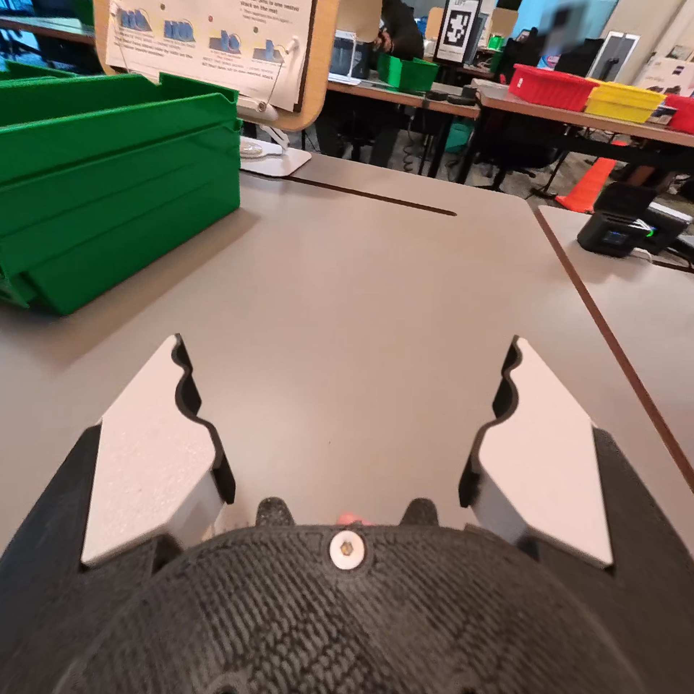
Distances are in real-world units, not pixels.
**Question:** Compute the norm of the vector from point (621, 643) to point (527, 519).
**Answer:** About 0.7 inches apart.

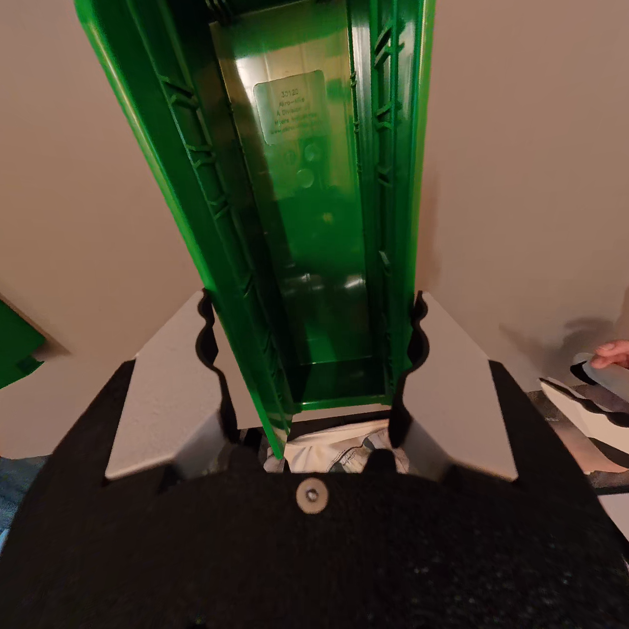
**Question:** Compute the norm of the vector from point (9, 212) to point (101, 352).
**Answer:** About 7.2 inches apart.

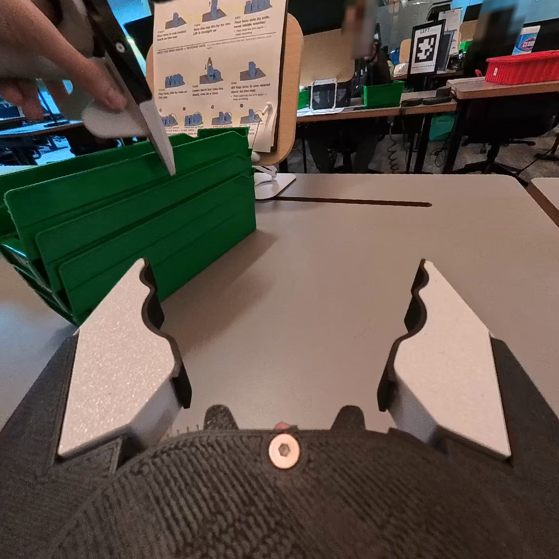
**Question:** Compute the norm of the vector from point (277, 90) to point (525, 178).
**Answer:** About 108.0 inches apart.

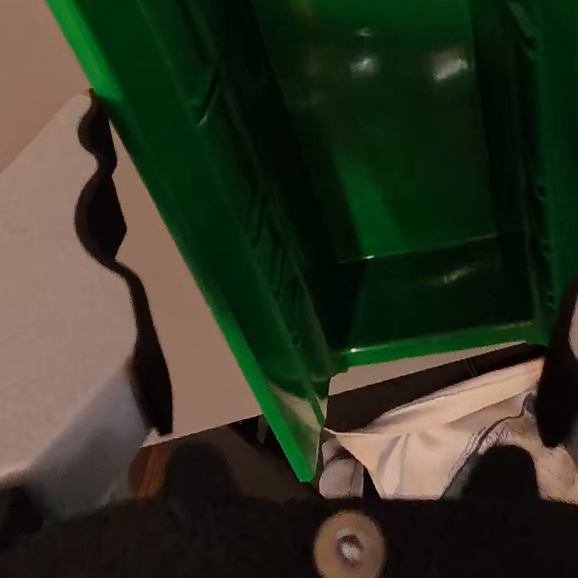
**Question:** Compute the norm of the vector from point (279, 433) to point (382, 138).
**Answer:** About 4.1 inches apart.

